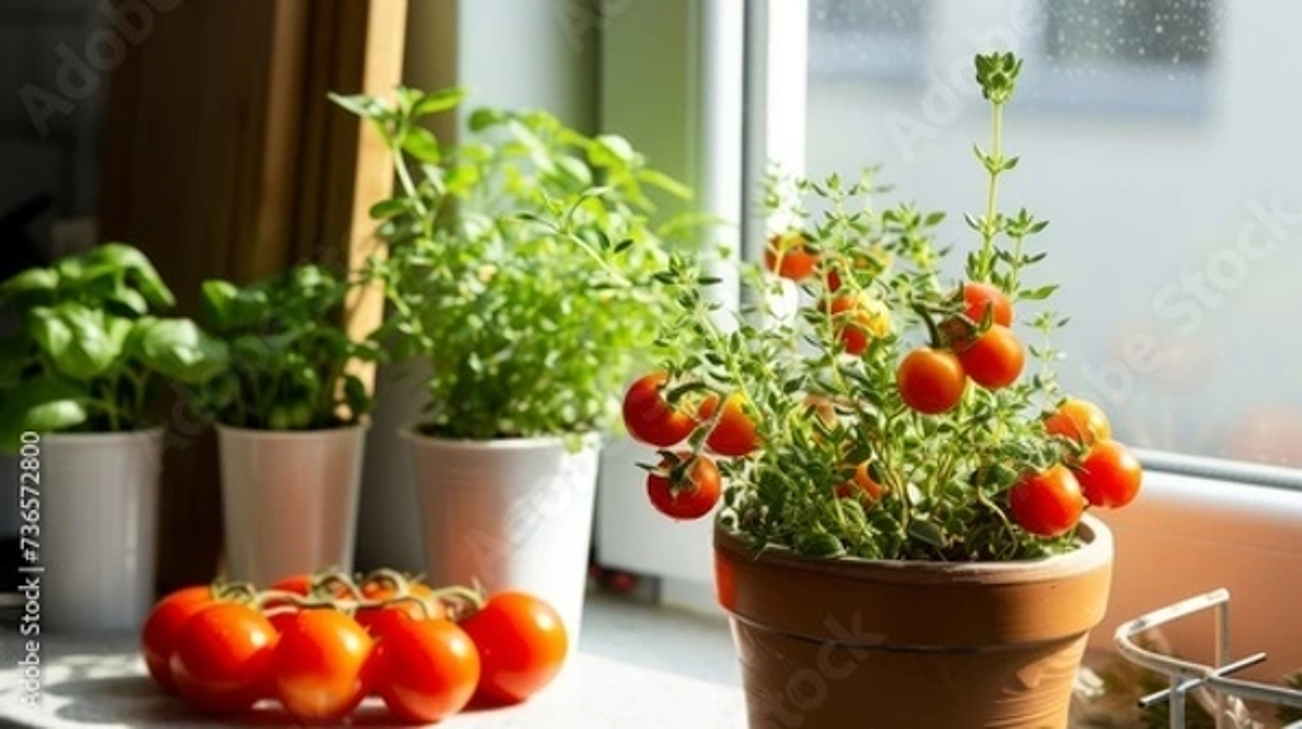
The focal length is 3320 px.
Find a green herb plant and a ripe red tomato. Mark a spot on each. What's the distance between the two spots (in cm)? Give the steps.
Green herb plant: at (877, 385), depth: about 146.0 cm
Ripe red tomato: at (517, 645), depth: about 168.8 cm
Gap in the image plane: about 21.4 cm
Depth gap = 168.8 - 146.0 = 22.8 cm
Total distance = sqrt(gap in the image plane^2 + depth gap^2) = sqrt(21.4^2 + 22.8^2) = 31.3 cm
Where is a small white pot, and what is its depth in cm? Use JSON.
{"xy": [508, 515], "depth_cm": 177.1}
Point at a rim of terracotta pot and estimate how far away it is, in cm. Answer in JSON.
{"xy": [918, 591], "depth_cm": 143.2}
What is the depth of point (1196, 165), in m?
1.65
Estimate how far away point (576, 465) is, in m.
1.78
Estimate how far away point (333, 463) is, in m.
1.83
